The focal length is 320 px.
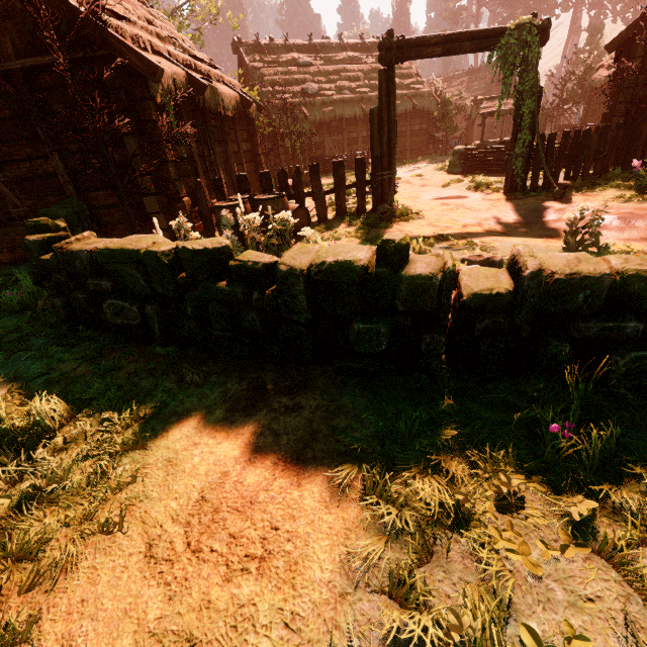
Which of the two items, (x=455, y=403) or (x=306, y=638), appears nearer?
(x=306, y=638)

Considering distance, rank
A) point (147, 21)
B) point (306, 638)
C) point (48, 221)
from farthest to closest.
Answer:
point (147, 21) → point (48, 221) → point (306, 638)

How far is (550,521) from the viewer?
5.30 ft

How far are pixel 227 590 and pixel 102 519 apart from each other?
3.23ft

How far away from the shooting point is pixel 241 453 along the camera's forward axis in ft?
7.34

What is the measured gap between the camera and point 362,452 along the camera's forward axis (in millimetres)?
2129

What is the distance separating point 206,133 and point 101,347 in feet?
24.5

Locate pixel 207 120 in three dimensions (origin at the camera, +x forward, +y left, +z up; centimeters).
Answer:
(916, 328, 574)

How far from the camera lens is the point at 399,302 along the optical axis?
231cm

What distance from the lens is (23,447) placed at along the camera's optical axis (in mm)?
2549

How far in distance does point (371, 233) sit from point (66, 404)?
5906mm

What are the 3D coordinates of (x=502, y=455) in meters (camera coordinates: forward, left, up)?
(1.92, -1.06, -0.78)

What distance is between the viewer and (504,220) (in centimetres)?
730

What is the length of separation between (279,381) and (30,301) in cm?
487

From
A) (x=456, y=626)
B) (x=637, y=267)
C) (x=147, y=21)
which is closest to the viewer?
(x=456, y=626)

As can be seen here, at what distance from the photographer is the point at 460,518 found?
1.69m

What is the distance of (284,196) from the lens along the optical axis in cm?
628

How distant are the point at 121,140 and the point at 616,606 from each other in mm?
8976

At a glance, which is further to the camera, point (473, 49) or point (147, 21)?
point (147, 21)

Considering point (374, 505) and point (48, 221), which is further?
point (48, 221)

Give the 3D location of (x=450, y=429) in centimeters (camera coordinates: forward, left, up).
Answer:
(217, -85, -71)

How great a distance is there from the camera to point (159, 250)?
2.96m

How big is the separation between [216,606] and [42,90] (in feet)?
29.7
